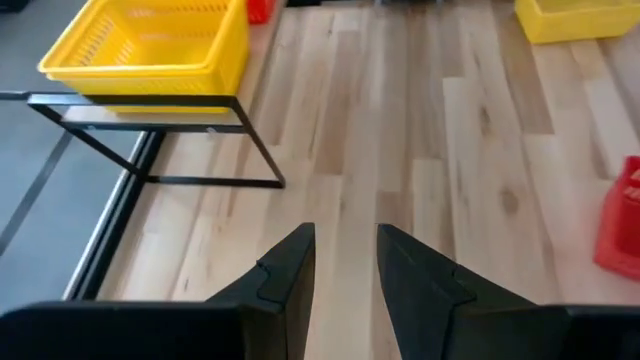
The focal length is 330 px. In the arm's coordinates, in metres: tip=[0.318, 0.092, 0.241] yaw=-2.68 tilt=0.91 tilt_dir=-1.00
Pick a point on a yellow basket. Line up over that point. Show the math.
Yellow basket: pixel (138, 46)
Spot straight below the gripper: (369, 333)
Offset right in the picture ≈ -0.224 m
Offset up in the picture ≈ 0.264 m
Picture right, in the arm's axes = (cos(yaw), sin(yaw)) = (cos(-2.68), sin(-2.68)) = (-0.895, -0.445)
Picture up, in the arm's axes = (-sin(yaw), cos(yaw)) = (0.445, -0.895)
Move = offset right × picture right + offset up × picture up = -0.224 × (-0.895, -0.445) + 0.264 × (0.445, -0.895) = (0.318, -0.137) m
Goal = tip + move = (0.318, 0.092) + (0.318, -0.137) = (0.636, -0.045) m
Length of the move = √(0.318² + (-0.137)²) = 0.346 m
Lined up to begin with (within 0.02 m)? 0.346 ≥ 0.02, so no
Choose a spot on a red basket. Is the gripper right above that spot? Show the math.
Red basket: pixel (616, 258)
Spot straight below the gripper: (369, 333)
Offset right in the picture ≈ 0.237 m
Offset up in the picture ≈ 0.057 m
Picture right, in the arm's axes = (cos(yaw), sin(yaw)) = (cos(-2.68), sin(-2.68)) = (-0.895, -0.445)
Picture up, in the arm's axes = (-sin(yaw), cos(yaw)) = (0.445, -0.895)
Move = offset right × picture right + offset up × picture up = 0.237 × (-0.895, -0.445) + 0.057 × (0.445, -0.895) = (-0.187, -0.156) m
Goal = tip + move = (0.318, 0.092) + (-0.187, -0.156) = (0.131, -0.064) m
Length of the move = √((-0.187)² + (-0.156)²) = 0.244 m
Lined up (within 0.02 m)? 0.244 ≥ 0.02, so no
